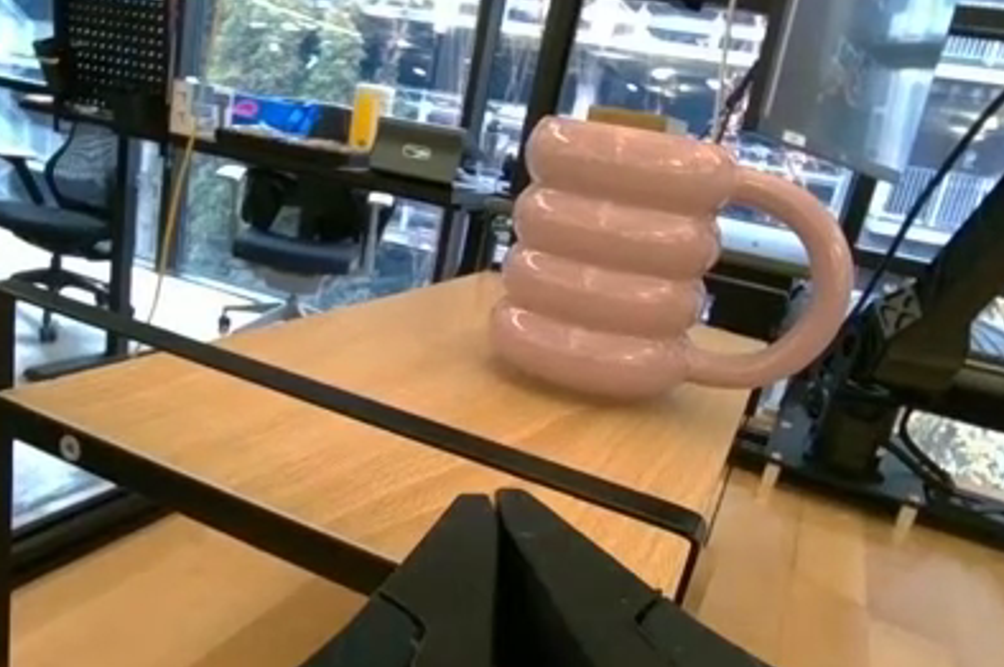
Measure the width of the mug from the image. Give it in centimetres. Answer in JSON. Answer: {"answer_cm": 12.5}
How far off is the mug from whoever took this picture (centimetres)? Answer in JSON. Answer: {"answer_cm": 30.8}
